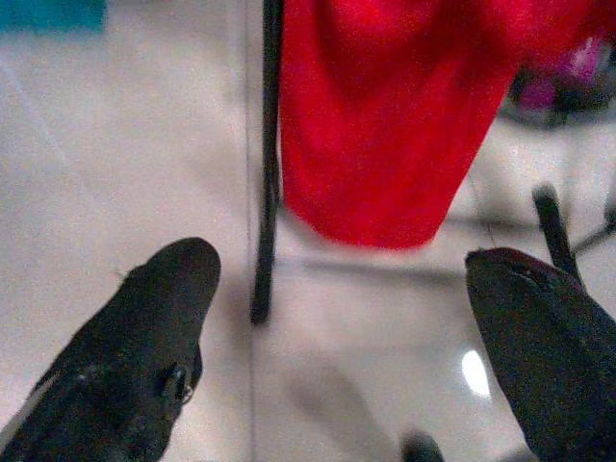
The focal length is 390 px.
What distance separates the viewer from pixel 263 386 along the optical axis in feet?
2.197

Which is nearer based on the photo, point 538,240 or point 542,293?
point 542,293

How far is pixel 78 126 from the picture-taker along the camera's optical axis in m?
0.901

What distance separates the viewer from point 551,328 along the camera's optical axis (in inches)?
2.79

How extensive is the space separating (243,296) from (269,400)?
191 mm

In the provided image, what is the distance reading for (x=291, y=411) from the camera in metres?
0.655

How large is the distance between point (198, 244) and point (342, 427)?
645 millimetres

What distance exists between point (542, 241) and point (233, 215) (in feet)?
2.278

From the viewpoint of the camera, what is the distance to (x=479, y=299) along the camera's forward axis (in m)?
0.099

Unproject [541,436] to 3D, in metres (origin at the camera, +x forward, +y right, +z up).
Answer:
(0.075, 0.045, -0.039)

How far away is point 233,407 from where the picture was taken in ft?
2.114

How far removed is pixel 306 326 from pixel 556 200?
0.702 meters

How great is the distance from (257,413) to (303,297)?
21.8 centimetres

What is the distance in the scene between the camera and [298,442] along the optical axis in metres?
0.632

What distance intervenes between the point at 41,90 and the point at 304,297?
80.2 cm

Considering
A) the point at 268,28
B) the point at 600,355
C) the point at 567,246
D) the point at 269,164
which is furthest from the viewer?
the point at 567,246

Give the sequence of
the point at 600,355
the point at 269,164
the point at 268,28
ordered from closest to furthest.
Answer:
the point at 600,355
the point at 268,28
the point at 269,164

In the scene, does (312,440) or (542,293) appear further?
(312,440)

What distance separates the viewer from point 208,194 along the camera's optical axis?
2.780 feet

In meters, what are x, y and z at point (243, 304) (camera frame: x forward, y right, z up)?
(0.738, -0.123, -0.137)

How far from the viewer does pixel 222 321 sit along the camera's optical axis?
2.347ft

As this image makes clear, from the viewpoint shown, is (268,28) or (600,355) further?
(268,28)

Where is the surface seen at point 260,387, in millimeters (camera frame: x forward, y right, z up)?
(668, -84, -266)
